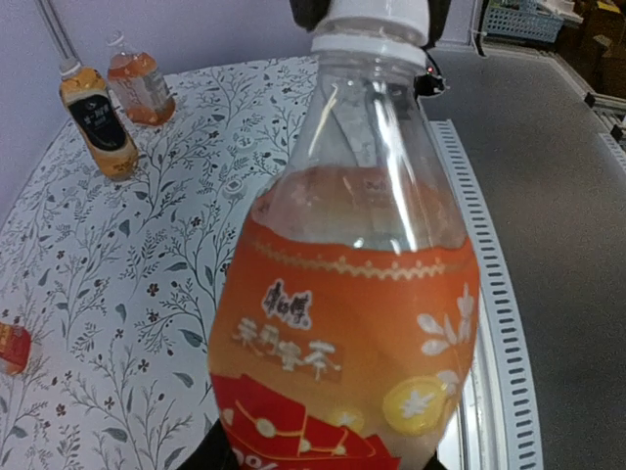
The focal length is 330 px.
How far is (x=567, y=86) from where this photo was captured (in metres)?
0.553

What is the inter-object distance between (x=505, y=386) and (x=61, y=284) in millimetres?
561

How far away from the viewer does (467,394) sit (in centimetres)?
26.6

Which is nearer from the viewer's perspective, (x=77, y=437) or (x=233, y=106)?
(x=77, y=437)

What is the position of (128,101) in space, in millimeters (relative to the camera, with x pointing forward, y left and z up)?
(514, 329, 235)

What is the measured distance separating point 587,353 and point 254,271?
0.394m

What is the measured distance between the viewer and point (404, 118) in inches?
2.71

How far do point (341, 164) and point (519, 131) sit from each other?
552 mm

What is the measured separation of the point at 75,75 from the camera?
33.7 centimetres

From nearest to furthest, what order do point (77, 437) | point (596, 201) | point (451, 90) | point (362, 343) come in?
point (362, 343), point (77, 437), point (596, 201), point (451, 90)

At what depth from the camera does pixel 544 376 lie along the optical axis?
26.0 centimetres

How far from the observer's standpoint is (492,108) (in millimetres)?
507

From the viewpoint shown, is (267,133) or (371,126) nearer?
(371,126)

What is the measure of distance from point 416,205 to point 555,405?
340 millimetres

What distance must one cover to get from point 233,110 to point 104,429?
524 millimetres

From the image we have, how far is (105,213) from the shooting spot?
0.446 meters

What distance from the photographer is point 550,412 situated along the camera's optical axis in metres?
0.238

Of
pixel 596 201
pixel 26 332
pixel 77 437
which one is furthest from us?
pixel 596 201

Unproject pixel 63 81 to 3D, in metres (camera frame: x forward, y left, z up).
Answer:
(0.335, 0.334, 0.202)

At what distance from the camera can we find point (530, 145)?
44.7cm

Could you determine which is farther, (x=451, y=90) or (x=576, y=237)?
(x=451, y=90)

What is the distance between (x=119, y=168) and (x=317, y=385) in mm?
522

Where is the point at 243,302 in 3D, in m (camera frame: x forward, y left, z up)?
(0.062, 0.013, -0.014)
